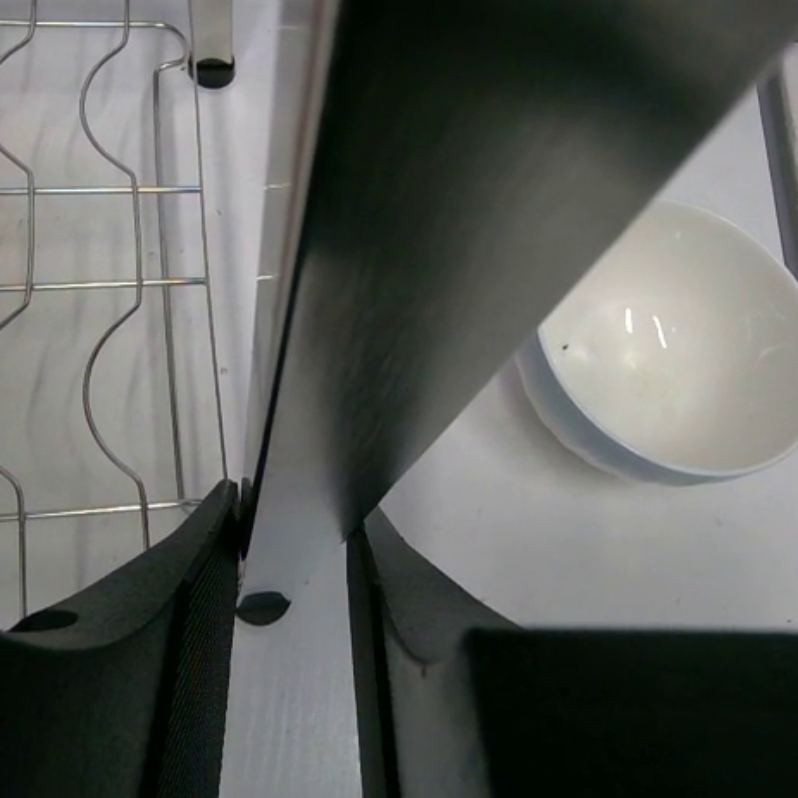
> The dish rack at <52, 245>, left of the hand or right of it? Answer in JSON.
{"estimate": "left"}
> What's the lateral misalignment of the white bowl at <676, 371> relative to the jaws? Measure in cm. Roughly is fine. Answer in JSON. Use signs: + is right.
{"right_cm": 16}
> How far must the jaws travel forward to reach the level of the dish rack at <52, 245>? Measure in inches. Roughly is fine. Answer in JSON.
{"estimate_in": 6}
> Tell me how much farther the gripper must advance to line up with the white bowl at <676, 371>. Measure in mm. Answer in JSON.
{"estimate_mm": 130}
